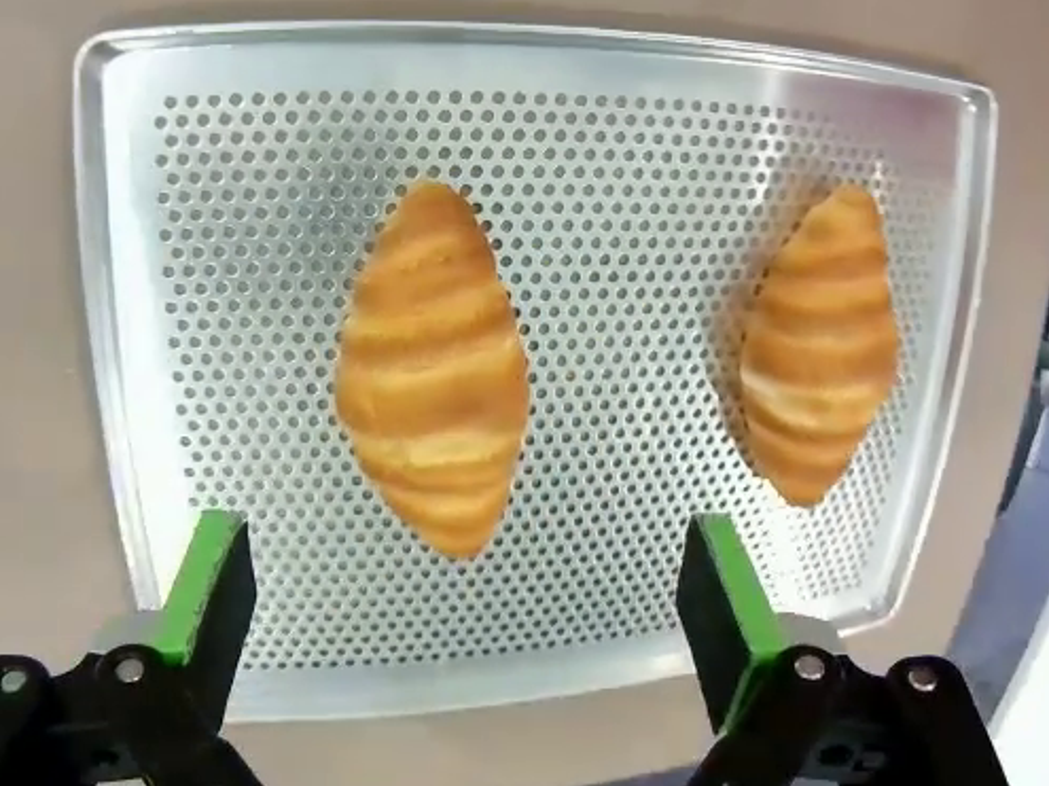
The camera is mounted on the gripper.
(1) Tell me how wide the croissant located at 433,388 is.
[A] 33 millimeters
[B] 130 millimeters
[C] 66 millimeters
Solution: [C]
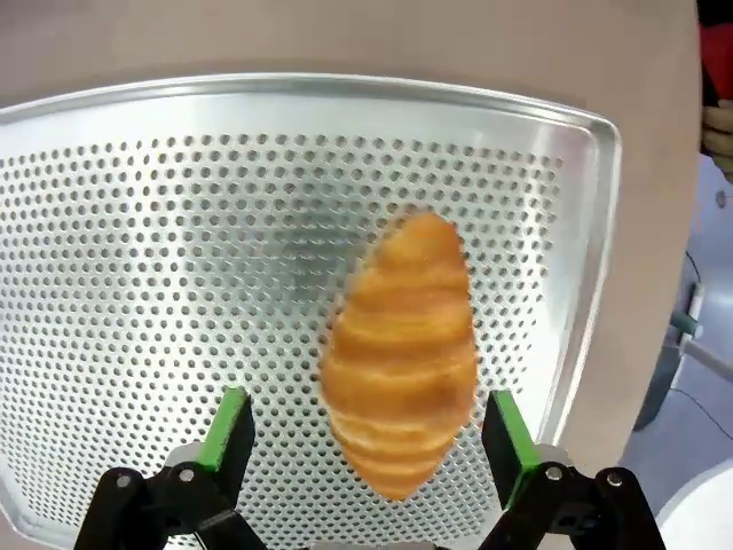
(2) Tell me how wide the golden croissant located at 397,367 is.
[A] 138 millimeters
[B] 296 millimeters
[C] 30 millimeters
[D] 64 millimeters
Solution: [D]
